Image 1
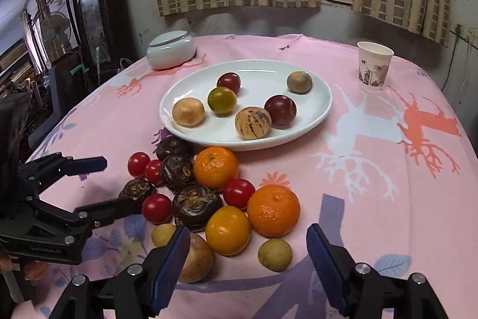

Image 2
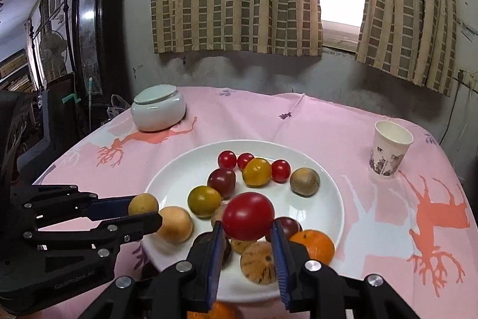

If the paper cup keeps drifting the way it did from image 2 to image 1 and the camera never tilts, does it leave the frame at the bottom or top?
top

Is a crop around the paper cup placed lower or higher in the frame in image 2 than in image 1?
lower

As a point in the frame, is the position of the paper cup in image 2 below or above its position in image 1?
below

